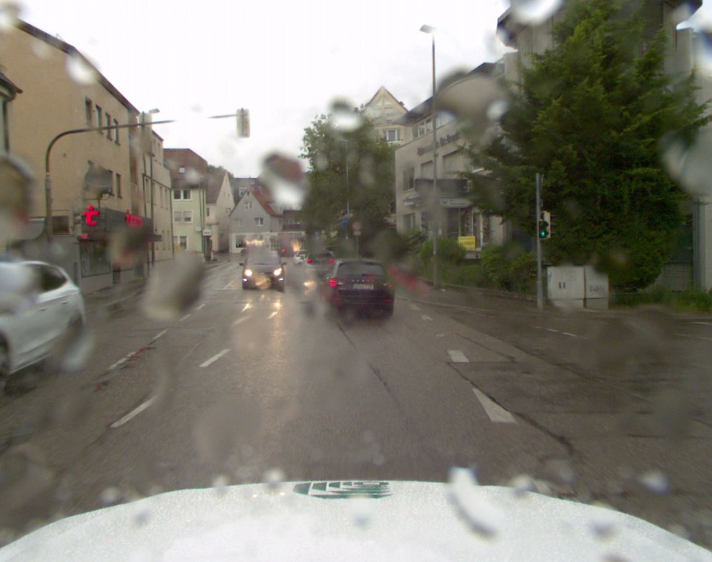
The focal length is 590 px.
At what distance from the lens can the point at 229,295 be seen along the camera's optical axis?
20881mm

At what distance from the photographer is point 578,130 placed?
2018 centimetres

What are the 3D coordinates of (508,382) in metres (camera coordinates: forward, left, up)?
(7.57, -1.89, -1.25)

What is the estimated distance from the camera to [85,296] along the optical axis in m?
9.98

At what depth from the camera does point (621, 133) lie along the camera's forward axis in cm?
1854

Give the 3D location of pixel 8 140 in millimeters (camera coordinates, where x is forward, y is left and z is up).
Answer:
(16133, 9884, 3941)

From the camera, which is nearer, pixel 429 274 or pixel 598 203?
pixel 598 203

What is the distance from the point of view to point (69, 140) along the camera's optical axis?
883 inches

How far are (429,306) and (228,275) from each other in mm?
19273

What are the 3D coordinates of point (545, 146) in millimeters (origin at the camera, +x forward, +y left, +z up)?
(19222, -6064, 4339)

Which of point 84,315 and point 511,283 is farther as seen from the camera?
point 511,283

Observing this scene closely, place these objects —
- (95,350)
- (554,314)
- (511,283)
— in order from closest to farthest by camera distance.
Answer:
(95,350), (554,314), (511,283)

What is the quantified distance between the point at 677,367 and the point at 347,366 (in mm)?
4910

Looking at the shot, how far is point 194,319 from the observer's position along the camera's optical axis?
13946 mm

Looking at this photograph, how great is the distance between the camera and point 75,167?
74.3 feet

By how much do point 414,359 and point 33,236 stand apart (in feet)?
62.8

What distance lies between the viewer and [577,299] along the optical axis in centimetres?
2068

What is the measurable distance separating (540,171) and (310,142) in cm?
3594

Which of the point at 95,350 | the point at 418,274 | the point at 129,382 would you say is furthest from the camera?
the point at 418,274

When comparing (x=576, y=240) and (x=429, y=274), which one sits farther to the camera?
(x=429, y=274)

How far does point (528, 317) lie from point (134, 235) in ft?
62.7

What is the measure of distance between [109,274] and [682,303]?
2393cm

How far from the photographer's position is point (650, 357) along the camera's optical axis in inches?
391
